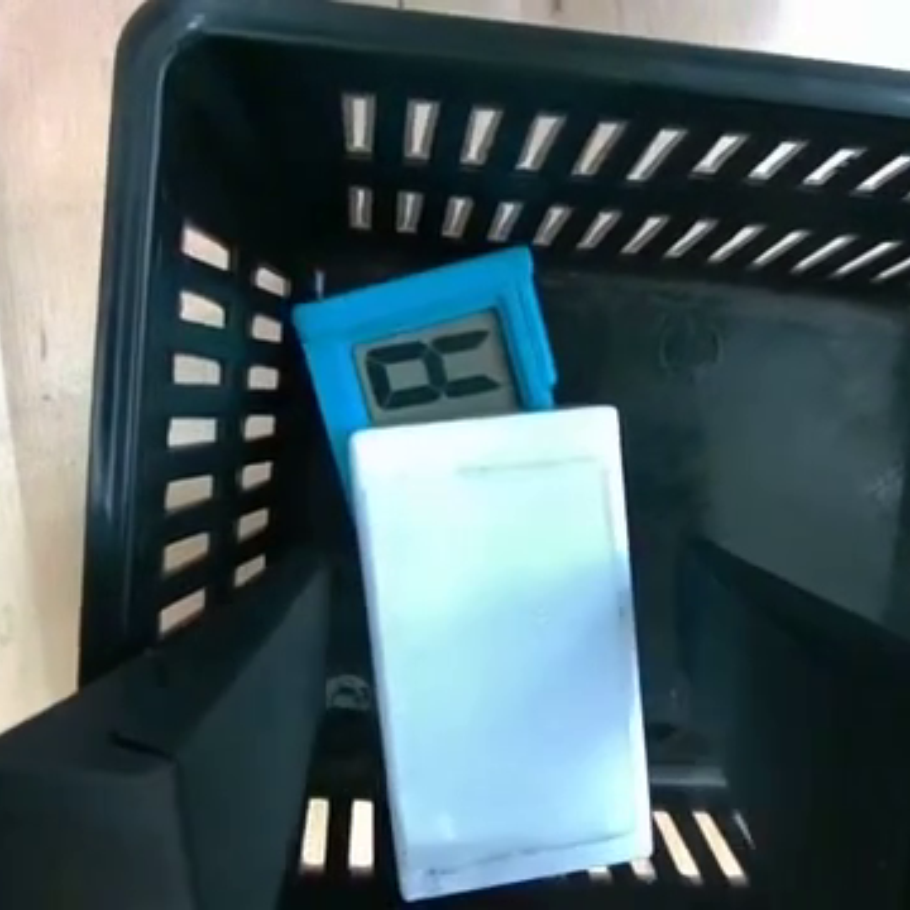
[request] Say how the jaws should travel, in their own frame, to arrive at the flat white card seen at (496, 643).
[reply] left: 0.004 meters; down: 0.000 meters; back: 0.012 meters
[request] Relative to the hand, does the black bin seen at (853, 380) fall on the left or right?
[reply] right
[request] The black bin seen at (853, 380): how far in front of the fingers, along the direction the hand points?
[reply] ~0.039 meters
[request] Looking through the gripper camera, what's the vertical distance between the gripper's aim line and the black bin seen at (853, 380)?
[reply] up: 0.018 meters
